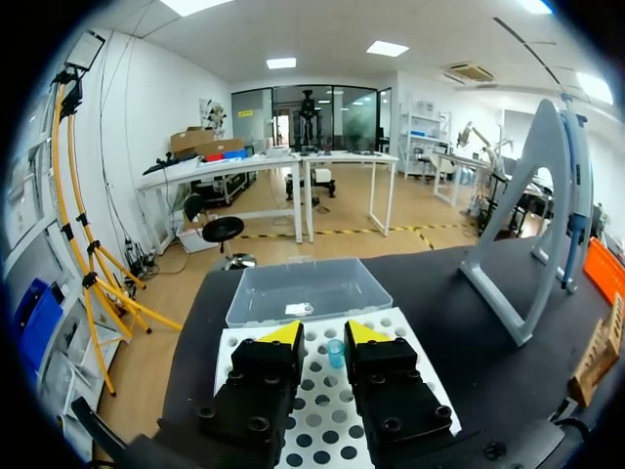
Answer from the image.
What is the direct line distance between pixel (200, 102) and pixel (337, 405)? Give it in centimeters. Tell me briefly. Between pixel (200, 102) and pixel (337, 405), the distance is 430.3 cm.
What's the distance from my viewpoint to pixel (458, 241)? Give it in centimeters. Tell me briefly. The z-distance from the camera to pixel (458, 241) is 182.8 cm.
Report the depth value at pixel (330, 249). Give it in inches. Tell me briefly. Pixel (330, 249) appears at a camera distance of 69.6 in.
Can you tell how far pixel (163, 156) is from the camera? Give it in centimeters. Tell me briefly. Pixel (163, 156) is at a depth of 191.4 cm.
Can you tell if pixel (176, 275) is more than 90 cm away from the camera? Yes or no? Yes.
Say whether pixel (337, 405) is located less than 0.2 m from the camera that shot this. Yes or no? Yes.
